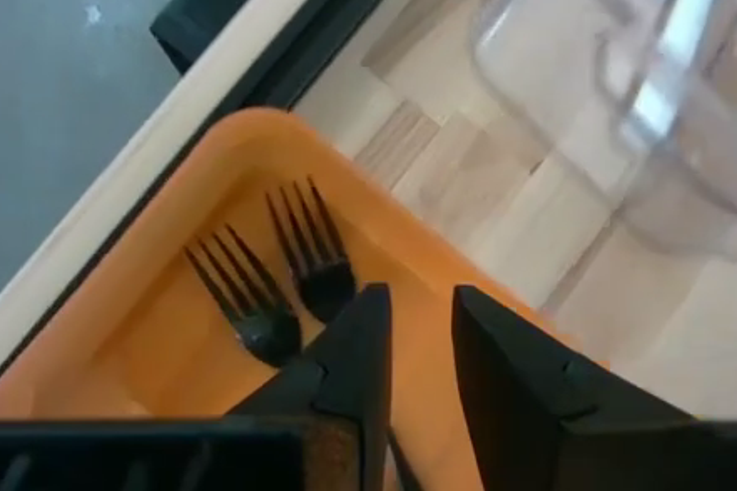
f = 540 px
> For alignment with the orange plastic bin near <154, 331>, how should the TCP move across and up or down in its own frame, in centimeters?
9.6 cm left, then 6.0 cm down
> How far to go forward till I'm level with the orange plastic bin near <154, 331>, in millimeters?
85 mm
